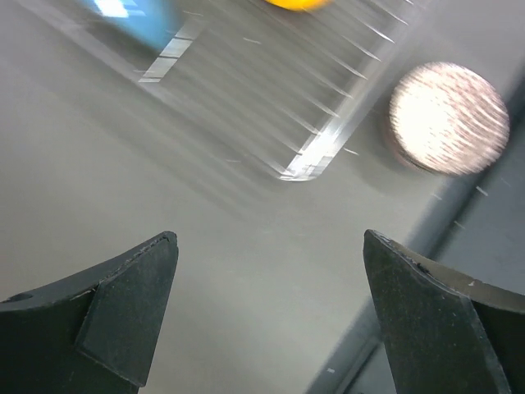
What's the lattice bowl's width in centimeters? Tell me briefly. Approximately 12.1 centimetres.
